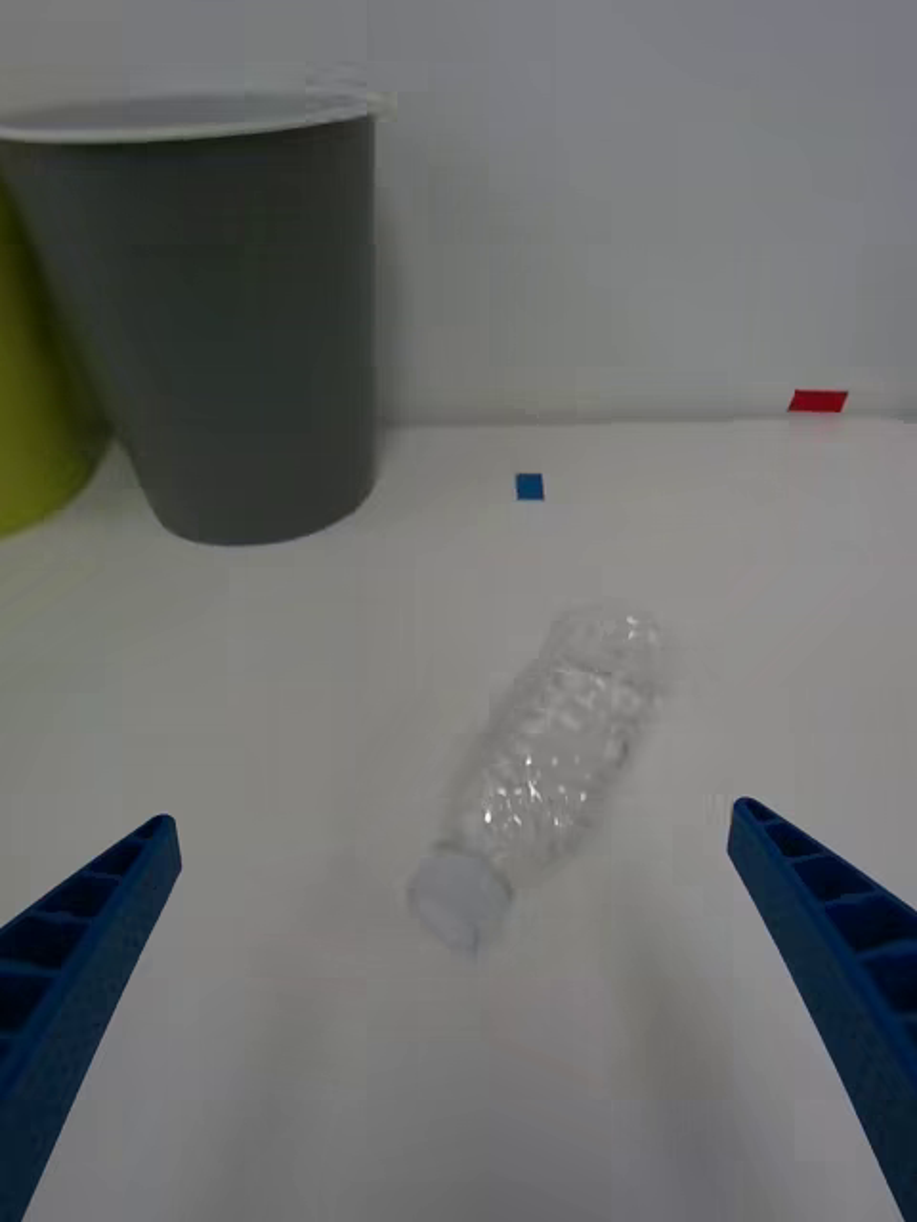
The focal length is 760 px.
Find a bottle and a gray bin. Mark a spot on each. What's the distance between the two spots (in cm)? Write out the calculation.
Bottle: at (549, 757), depth ≈ 34.2 cm
Gray bin: at (224, 294), depth ≈ 37.5 cm
Difference in the image plane ≈ 27.6 cm
Depth difference = 37.5 - 34.2 = 3.3 cm
Total distance = √(difference in the image plane² + depth difference²) = √(27.6² + 3.3²) = 27.8 cm
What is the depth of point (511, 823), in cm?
31.5
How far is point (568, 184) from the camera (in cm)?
51.4
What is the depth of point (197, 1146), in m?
0.226
